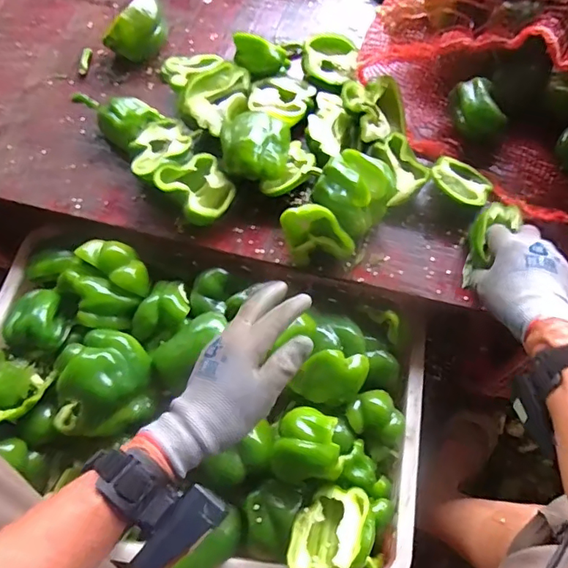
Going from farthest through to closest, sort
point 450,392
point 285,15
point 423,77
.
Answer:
point 450,392
point 285,15
point 423,77

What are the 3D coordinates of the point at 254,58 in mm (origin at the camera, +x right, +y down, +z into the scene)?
(-35, -282, 637)

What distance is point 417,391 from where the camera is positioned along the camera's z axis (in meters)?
0.55

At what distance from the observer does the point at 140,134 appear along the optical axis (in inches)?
24.14

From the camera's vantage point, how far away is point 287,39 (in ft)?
2.38

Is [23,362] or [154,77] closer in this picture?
[23,362]

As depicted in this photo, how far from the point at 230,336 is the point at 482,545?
36.1cm

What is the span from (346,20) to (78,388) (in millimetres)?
616

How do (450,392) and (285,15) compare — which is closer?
(285,15)

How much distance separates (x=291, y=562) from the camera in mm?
451

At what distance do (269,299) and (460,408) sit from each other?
52.8 cm

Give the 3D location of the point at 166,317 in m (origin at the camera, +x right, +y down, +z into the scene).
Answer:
(-0.130, 0.039, 0.569)

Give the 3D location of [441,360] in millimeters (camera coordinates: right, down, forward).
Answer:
(281, 137, 854)

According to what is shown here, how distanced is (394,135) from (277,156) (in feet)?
0.48

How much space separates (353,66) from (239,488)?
1.733 feet

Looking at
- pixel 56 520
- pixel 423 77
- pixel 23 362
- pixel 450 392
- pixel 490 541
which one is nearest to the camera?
pixel 56 520

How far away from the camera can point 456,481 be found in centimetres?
72.8

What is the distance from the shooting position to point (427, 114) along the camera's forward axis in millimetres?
657

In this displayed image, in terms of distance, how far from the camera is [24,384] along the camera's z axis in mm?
562

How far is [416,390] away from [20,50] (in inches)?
27.50

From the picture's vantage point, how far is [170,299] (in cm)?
56.2

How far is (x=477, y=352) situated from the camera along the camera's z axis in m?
0.86
